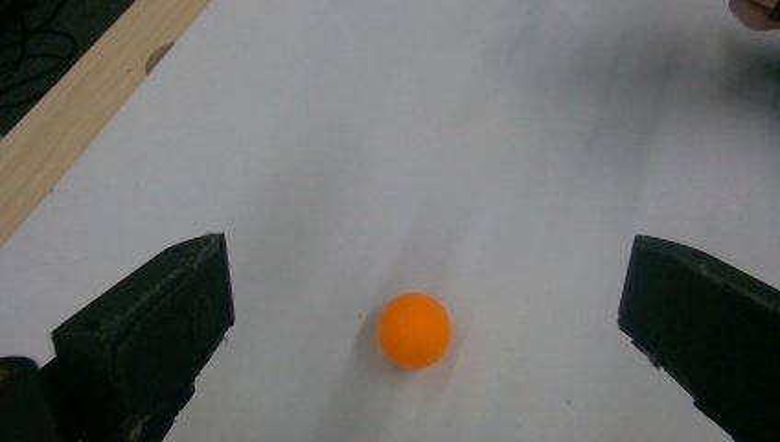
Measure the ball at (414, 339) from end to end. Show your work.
True size ~ 3.9 cm
Edge pixels: (414, 293), (414, 369)
Apparent size = 369 - 293 = 76 px
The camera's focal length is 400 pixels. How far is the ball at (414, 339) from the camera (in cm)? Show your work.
Depth = focal length * true size / apparent size = 400 * 3.9 / 76 = 20.5 cm
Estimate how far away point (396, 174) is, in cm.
28.9
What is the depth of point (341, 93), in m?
0.323
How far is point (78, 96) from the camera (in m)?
0.362
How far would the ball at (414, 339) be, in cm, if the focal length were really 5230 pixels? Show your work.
Depth = focal length * true size / apparent size = 5230 * 3.9 / 76 = 268.4 cm
